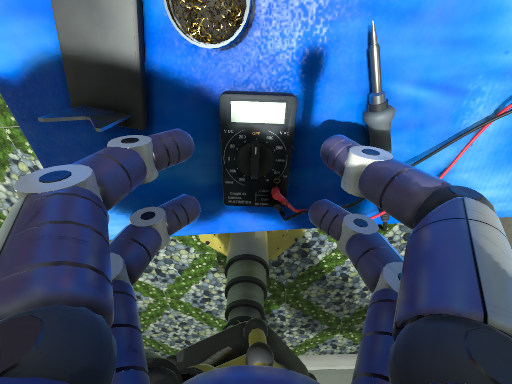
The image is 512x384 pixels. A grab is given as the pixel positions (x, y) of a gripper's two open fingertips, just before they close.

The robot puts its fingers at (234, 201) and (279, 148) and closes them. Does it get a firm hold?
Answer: No

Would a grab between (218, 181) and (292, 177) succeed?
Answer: Yes

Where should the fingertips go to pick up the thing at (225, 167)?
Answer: [[217, 156], [294, 158]]

